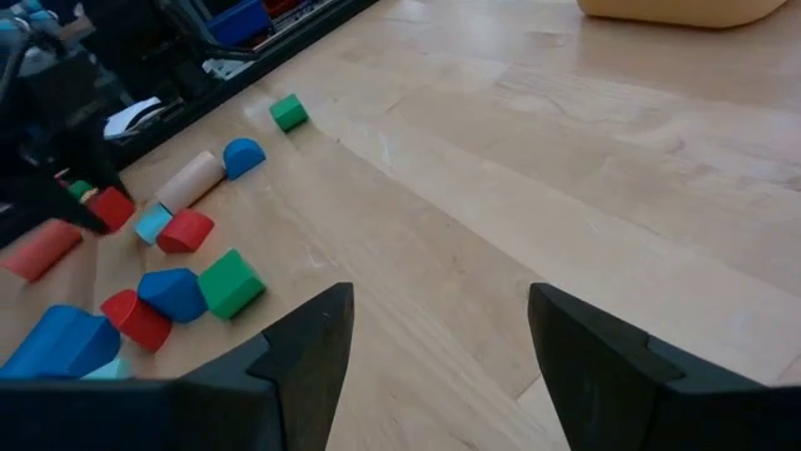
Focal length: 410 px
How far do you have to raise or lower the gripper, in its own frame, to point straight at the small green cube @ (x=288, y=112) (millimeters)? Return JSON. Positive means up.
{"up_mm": 22}
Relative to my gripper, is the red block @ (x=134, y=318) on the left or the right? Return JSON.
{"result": "left"}
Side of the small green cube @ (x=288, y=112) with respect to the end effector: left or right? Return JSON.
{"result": "left"}
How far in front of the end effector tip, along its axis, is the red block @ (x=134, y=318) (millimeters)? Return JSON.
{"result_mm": 107}
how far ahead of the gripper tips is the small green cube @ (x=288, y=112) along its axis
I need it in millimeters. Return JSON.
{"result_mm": 308}
